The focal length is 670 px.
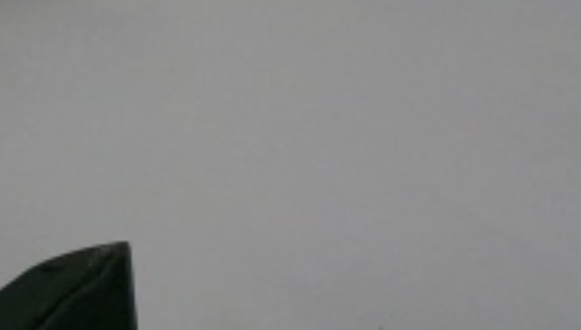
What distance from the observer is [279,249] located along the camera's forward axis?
0.220 m

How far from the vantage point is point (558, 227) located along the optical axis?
0.684 ft

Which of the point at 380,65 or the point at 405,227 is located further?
the point at 380,65

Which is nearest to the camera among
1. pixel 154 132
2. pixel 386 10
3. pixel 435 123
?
pixel 435 123

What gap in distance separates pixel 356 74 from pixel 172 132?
0.082m

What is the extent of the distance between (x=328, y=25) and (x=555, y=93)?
0.388 ft

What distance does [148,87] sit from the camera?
0.310m

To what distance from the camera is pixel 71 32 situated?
1.185 ft

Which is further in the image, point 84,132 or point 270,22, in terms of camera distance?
point 270,22

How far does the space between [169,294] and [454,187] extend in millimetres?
102

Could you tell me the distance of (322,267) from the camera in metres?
0.211

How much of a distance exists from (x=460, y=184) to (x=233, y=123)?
0.098m

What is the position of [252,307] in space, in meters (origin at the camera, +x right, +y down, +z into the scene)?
(-0.011, 0.043, 0.203)

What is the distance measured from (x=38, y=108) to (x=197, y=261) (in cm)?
12.9

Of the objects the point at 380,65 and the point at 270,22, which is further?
the point at 270,22

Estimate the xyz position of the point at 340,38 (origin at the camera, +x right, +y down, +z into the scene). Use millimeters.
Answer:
(25, -60, 323)

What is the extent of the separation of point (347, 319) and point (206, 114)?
0.413 ft

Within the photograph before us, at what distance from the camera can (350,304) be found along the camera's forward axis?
198 mm

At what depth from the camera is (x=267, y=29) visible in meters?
0.339

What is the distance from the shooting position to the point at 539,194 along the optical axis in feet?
0.727

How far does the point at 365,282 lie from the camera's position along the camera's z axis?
203 millimetres

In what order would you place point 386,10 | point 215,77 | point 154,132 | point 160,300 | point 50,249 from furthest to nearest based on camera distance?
point 386,10 → point 215,77 → point 154,132 → point 50,249 → point 160,300

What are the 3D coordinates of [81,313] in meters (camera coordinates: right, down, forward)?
(-0.023, 0.017, 0.078)
